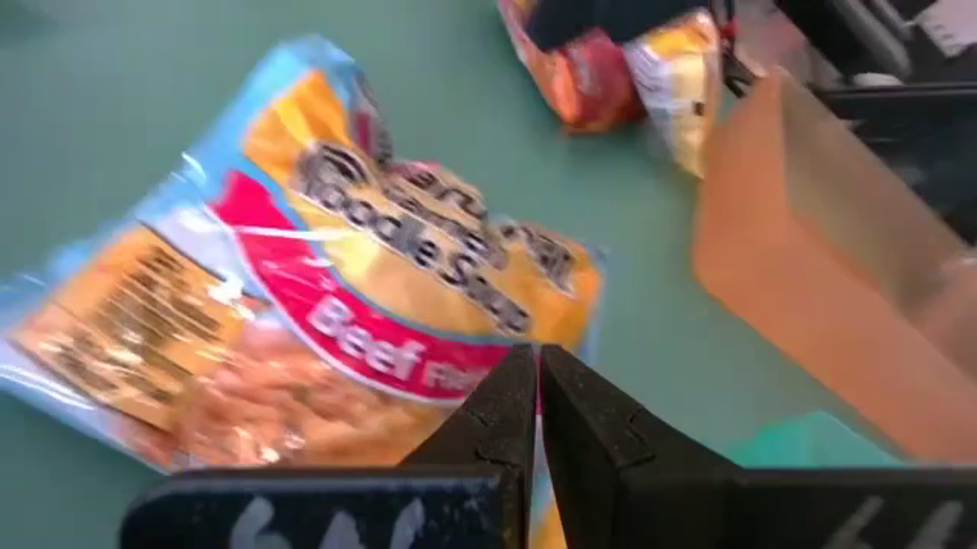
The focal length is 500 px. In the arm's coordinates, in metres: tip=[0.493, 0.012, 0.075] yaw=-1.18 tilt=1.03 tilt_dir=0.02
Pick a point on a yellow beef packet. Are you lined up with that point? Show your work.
Yellow beef packet: pixel (338, 290)
Where the gripper would land if lowered straight down: (404, 445)
Error right in the picture ≈ -0.041 m
Error up in the picture ≈ 0.020 m
Picture right, in the arm's axes = (cos(yaw), sin(yaw)) = (cos(-1.18), sin(-1.18)) = (0.381, -0.925)
Picture up, in the arm's axes = (-sin(yaw), cos(yaw)) = (0.925, 0.381)
Move = error right * picture right + error up * picture up = -0.041 * (0.381, -0.925) + 0.020 * (0.925, 0.381) = (0.003, 0.046) m
Target = tip + move = (0.493, 0.012) + (0.003, 0.046) = (0.496, 0.058) m
Length of the move = sqrt(0.003^2 + 0.046^2) = 0.046 m
Lined up (within 0.02 m)? 0.046 >= 0.02, so no
